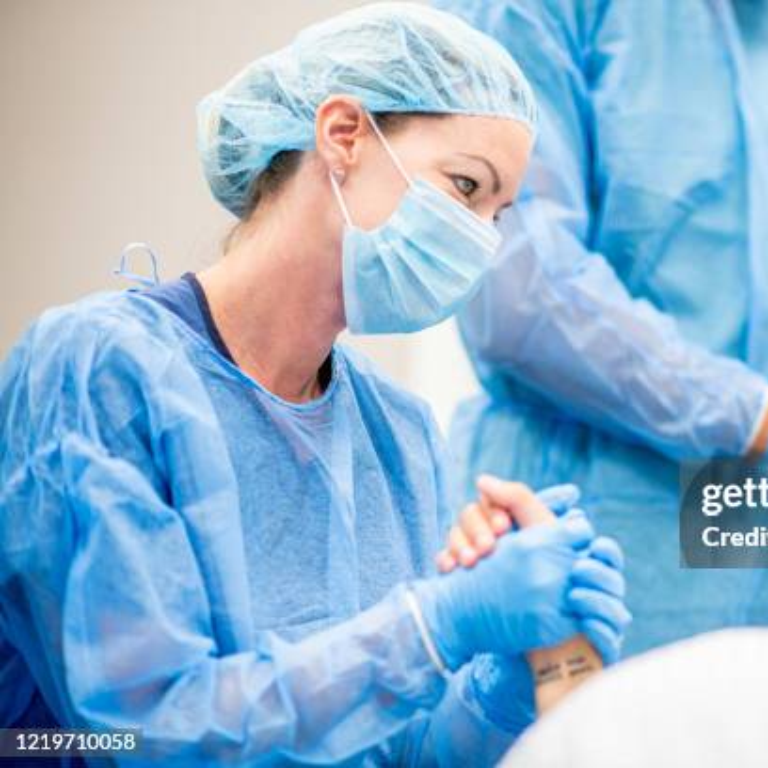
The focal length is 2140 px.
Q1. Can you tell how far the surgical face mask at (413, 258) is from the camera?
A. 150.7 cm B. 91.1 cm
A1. A

